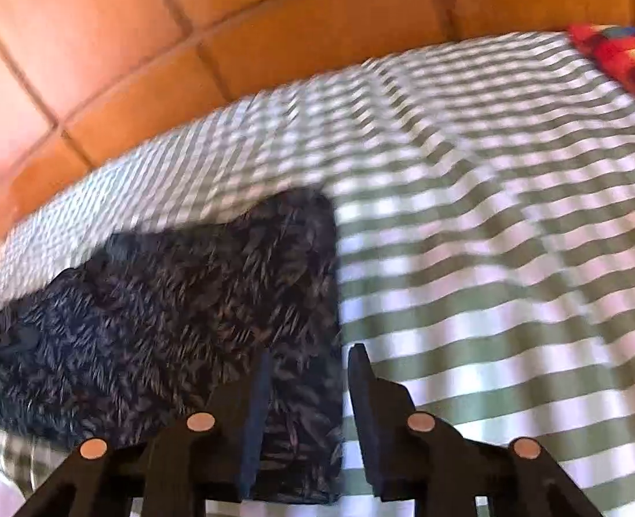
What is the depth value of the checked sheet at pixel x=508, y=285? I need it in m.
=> approx. 0.185 m
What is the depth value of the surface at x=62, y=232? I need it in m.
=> approx. 0.525 m
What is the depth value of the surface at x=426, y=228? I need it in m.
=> approx. 0.237 m
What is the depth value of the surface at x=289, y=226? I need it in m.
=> approx. 0.243 m
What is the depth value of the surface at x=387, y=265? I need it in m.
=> approx. 0.226 m
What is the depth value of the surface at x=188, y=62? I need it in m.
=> approx. 0.522 m
